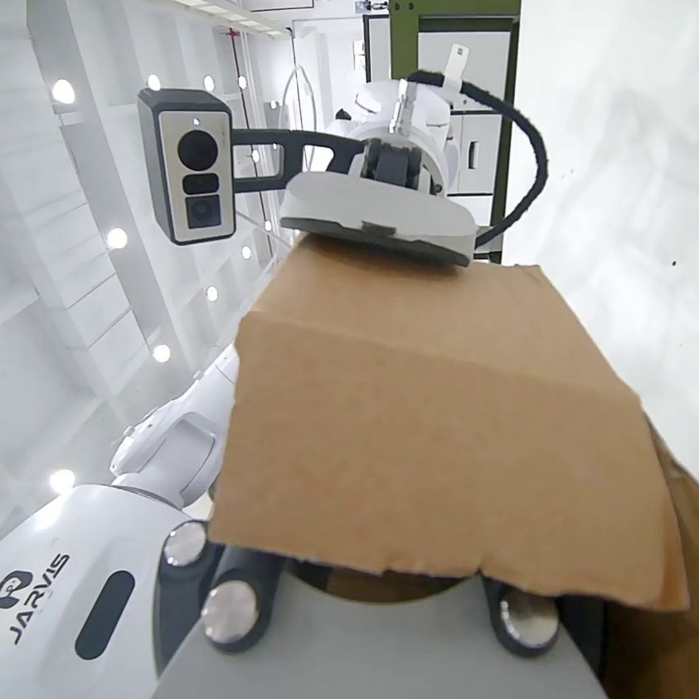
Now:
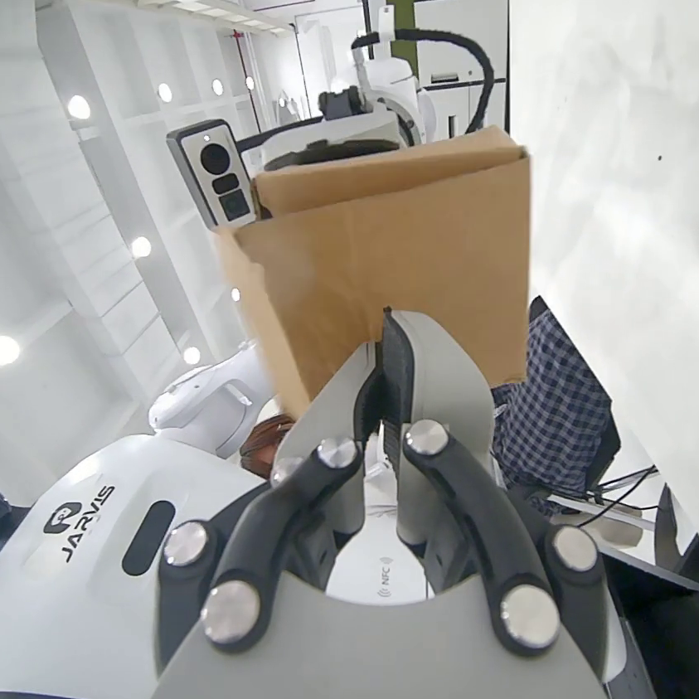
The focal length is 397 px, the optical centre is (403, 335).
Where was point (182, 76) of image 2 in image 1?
[174, 69]
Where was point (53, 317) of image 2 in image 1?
[17, 306]
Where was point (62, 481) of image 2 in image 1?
[13, 535]
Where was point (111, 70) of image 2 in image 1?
[100, 56]
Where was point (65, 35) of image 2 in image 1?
[55, 17]
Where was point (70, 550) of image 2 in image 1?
[18, 631]
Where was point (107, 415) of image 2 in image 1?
[67, 412]
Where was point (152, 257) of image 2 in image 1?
[128, 249]
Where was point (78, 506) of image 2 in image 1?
[28, 576]
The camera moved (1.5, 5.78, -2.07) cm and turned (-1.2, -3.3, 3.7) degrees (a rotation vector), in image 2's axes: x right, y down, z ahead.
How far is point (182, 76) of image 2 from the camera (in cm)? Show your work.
Same point in image 1: (174, 69)
Lens distortion: too large to triangulate
Estimated depth ≈ 498.9 cm
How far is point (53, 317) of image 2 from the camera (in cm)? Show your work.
Same point in image 1: (17, 306)
Lens distortion: too large to triangulate
Estimated depth ≈ 376.0 cm
